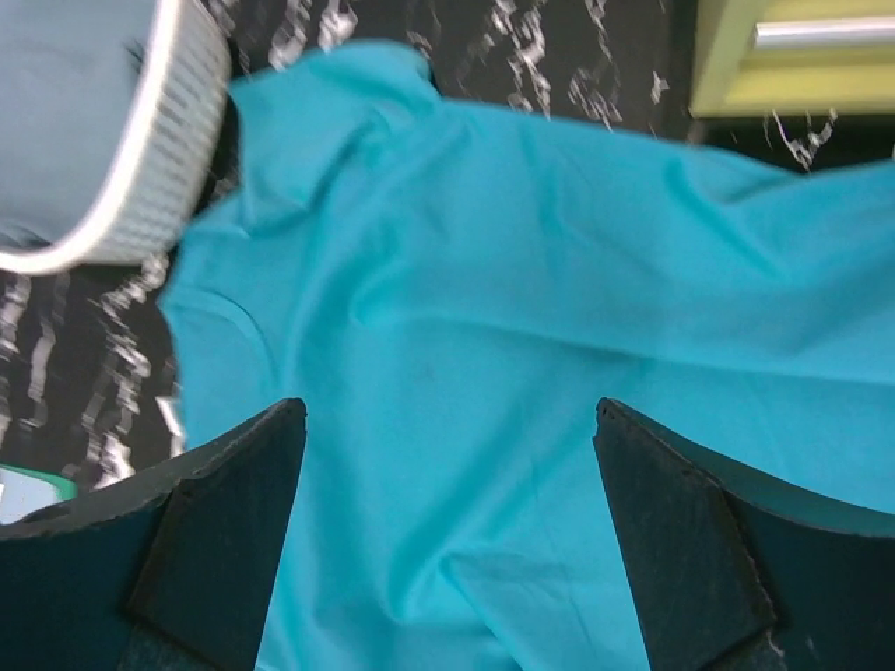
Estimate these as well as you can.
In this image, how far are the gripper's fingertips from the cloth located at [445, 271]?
20.4 cm
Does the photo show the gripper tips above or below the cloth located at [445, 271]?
below
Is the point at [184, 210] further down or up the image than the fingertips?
up
